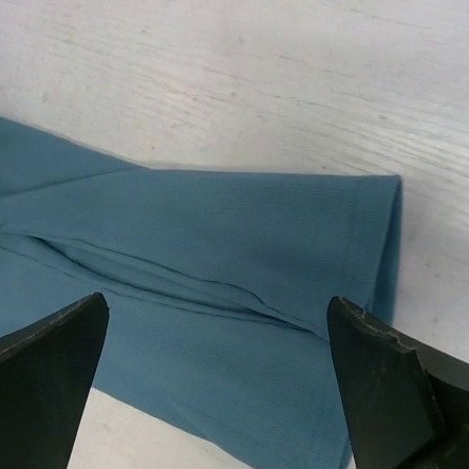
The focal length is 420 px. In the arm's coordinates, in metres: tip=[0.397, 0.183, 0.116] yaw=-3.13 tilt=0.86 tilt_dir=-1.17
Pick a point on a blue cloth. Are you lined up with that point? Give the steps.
Blue cloth: at (218, 268)
Going straight down, the gripper lands at: (287, 273)
Gap right in the image ≈ -0.045 m
Gap up in the image ≈ 0.000 m
Image right, in the arm's axes = (cos(yaw), sin(yaw)) = (cos(-3.13), sin(-3.13)) = (-1.000, -0.012)
Image up, in the arm's axes = (-sin(yaw), cos(yaw)) = (0.012, -1.000)
Move = gap right × image right + gap up × image up = -0.045 × (-1.000, -0.012) + 0.000 × (0.012, -1.000) = (0.045, 0.001) m
New position = tip + move = (0.397, 0.183) + (0.045, 0.001) = (0.442, 0.184) m
Length of the move = √(0.045² + 0.001²) = 0.045 m
Lined up (within 0.02 m)? 0.045 ≥ 0.02, so no
